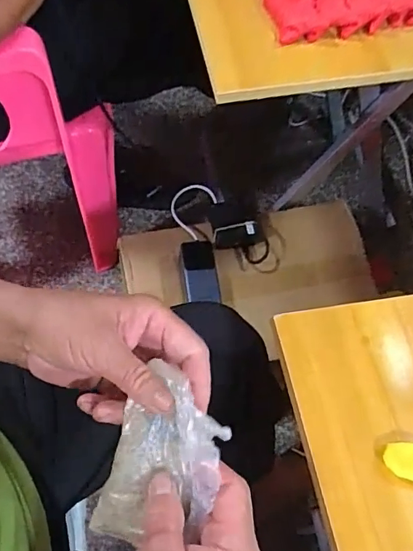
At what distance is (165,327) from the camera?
277mm

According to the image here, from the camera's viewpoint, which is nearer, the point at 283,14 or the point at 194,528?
the point at 194,528

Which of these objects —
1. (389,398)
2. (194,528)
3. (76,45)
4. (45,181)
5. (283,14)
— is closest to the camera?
(194,528)

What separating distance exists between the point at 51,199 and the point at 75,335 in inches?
37.80

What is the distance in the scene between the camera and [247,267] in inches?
33.39

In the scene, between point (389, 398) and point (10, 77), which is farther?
point (10, 77)

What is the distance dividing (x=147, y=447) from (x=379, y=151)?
1.12 metres

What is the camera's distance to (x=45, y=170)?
45.03 inches

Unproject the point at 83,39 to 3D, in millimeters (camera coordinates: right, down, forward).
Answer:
(-199, -352, 790)

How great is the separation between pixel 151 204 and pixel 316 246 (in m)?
0.42

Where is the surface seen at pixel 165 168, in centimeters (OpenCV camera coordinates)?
(-10.4, -23.1, 113.9)

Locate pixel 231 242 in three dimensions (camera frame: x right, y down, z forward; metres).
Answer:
(0.036, -0.047, 0.866)

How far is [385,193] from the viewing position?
48.97 inches

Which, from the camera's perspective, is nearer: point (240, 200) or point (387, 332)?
point (387, 332)

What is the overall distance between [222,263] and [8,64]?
438 millimetres

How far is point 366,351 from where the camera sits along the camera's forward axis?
0.43 meters

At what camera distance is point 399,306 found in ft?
1.49

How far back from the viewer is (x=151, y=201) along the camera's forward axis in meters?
1.12

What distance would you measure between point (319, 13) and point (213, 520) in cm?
52.4

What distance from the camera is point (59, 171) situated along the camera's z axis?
1.15 meters

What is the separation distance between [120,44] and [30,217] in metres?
0.47

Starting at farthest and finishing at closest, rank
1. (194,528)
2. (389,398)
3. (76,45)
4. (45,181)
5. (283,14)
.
(45,181), (76,45), (283,14), (389,398), (194,528)

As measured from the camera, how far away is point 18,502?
1.049ft
